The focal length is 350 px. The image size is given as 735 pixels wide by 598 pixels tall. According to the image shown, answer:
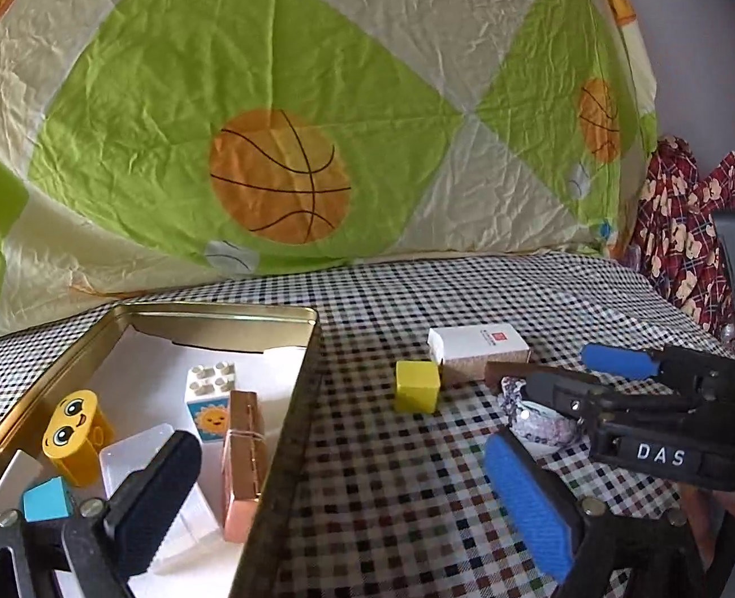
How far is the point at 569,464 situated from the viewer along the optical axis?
0.182 metres

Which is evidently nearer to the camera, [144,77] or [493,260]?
[144,77]

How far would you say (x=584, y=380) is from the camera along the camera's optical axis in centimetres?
14.5

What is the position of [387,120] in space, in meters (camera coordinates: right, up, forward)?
(0.026, 0.208, 0.364)

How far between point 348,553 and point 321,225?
33.4 centimetres

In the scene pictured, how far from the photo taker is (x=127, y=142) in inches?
10.69

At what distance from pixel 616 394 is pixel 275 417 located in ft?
0.653

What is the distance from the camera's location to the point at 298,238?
0.394 m

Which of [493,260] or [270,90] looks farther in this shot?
[493,260]

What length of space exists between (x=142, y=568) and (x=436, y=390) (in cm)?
19.7

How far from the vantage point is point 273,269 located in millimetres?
424

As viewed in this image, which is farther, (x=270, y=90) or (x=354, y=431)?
(x=270, y=90)

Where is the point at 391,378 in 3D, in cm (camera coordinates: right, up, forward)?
(1.9, -6.2, 26.4)

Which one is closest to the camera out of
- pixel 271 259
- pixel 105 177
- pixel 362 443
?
pixel 362 443

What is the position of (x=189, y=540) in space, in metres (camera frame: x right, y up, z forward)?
(-0.083, -0.112, 0.117)

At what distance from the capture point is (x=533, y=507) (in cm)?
7.1

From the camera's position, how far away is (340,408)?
0.766 feet

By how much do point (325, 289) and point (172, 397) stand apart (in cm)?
21.9

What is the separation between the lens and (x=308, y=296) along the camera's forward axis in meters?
0.381

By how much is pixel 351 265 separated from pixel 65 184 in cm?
37.7

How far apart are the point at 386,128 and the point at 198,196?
0.223m

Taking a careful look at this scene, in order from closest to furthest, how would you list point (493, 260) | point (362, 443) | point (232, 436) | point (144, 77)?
1. point (232, 436)
2. point (362, 443)
3. point (144, 77)
4. point (493, 260)

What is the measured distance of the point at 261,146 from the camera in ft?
1.086
